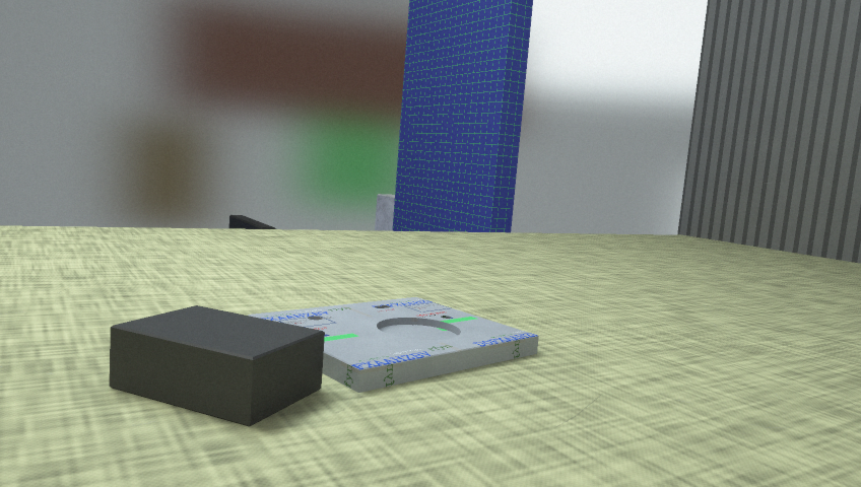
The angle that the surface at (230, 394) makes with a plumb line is 0°.
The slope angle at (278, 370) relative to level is 90°.
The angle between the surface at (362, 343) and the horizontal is 0°.
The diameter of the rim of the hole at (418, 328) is 5 centimeters.
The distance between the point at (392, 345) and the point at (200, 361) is 10 centimeters.
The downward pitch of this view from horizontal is 7°.
